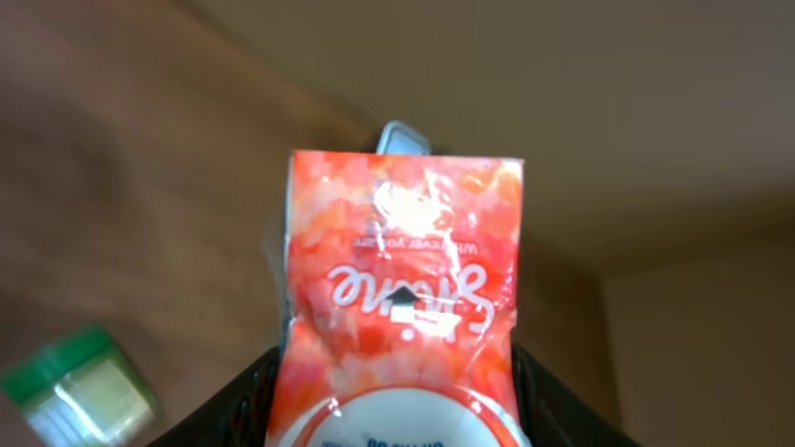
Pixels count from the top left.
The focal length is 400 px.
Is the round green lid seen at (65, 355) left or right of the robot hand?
left

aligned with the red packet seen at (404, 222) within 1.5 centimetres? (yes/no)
no

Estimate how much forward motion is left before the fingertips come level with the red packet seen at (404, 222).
approx. 0.6 centimetres

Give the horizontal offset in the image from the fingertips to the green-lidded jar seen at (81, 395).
21.8 centimetres left

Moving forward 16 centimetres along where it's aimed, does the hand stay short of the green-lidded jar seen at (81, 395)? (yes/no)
no

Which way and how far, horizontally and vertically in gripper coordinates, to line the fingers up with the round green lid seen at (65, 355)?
23.1 centimetres left and 13.2 centimetres down

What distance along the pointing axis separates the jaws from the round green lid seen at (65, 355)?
approx. 13.7 centimetres

